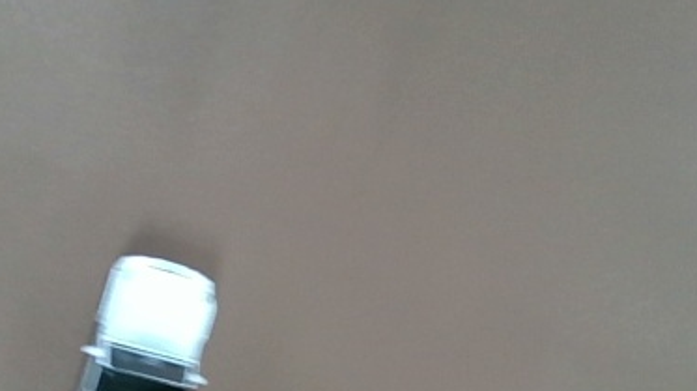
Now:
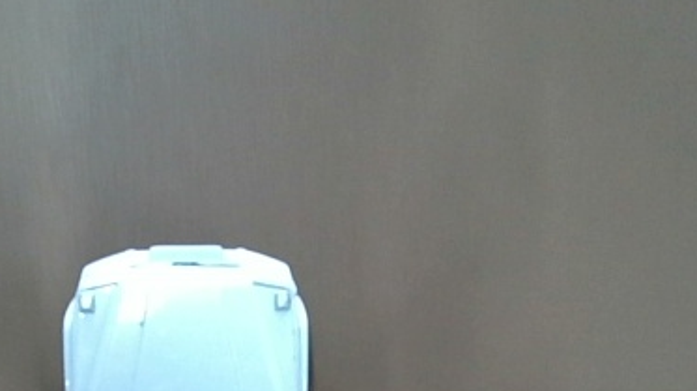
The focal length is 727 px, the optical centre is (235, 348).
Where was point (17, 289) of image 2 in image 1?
[62, 362]
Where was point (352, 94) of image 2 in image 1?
[229, 323]
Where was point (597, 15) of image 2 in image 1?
[337, 320]
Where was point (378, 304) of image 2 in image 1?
out of view
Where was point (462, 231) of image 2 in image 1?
[257, 390]
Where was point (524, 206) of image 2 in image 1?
[285, 387]
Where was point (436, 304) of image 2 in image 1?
out of view
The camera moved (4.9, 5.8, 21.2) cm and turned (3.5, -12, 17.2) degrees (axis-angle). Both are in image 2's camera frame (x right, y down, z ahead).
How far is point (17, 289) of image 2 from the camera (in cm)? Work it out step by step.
In image 1: (62, 362)
Lens distortion: small
Without the rotation = (62, 362) rotated by (-3.5, 12, -17.2) degrees = (233, 432)
Parallax in x = 233 − 17 = 216 px
Pixels from centre = 233 − 235 = -2 px
Depth = (focal length × move right − pixels from centre × move ahead) ÷ parallax = (727 × 4.9 − (-2) × 21.2) ÷ 216 = (3562.3 − (-42.4)) ÷ 216 = 3604.7 ÷ 216 = 16.7 cm
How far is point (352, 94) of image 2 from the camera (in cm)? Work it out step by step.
In image 1: (229, 323)
Lens distortion: small
Without the rotation = (229, 323) rotated by (-3.5, 12, -17.2) degrees = (380, 347)
Parallax in y = 347 − 94 = 253 px
Pixels from centre = 347 − 348 = -1 px
Depth = (focal length × move down − pixels from centre × move ahead) ÷ parallax = (727 × 5.8 − (-1) × 21.2) ÷ 253 = (4216.6 − (-21.2)) ÷ 253 = 4237.8 ÷ 253 = 16.8 cm
